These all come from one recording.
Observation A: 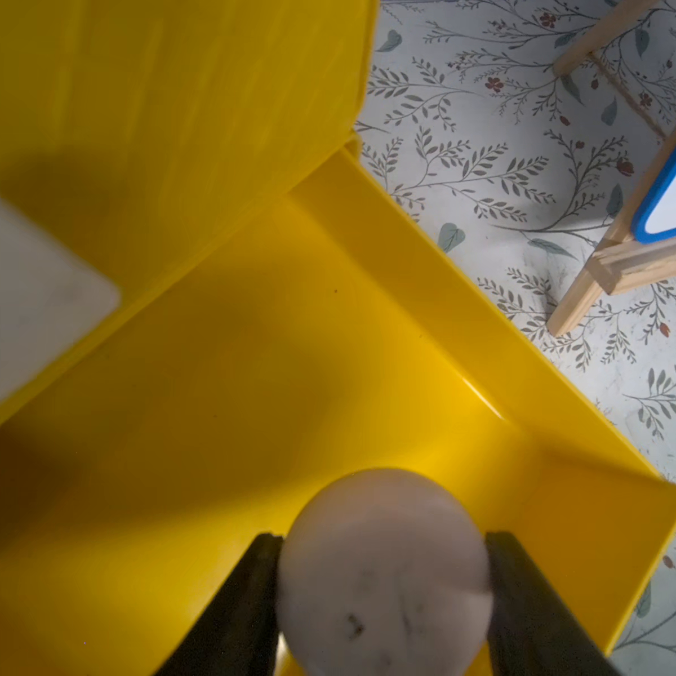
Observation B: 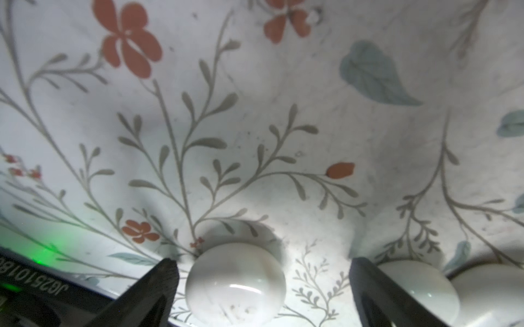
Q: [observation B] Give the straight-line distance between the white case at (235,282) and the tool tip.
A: 1.8 cm.
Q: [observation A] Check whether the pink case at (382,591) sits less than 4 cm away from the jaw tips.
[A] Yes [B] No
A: A
